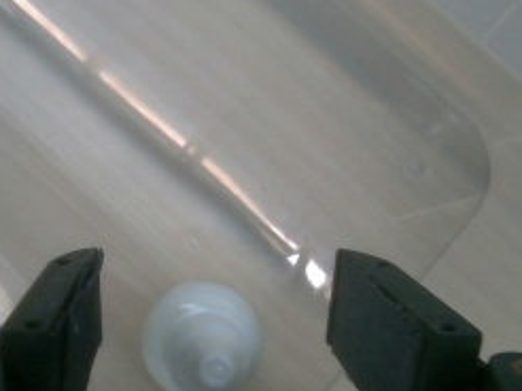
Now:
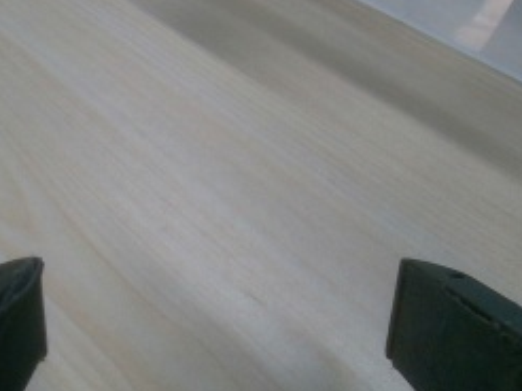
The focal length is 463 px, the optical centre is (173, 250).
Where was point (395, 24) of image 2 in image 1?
hidden
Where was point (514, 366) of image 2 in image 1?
on the gripper
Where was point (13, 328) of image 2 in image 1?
on the gripper
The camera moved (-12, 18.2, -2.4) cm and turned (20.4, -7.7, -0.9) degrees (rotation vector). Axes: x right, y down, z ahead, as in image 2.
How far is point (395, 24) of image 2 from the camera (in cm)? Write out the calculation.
In image 1: hidden, so can't triangulate
Depth by eye ≈ 17.5 cm
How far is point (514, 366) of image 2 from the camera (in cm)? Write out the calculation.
In image 1: it moves with the camera, so can't triangulate
Depth by eye ≈ 6.6 cm
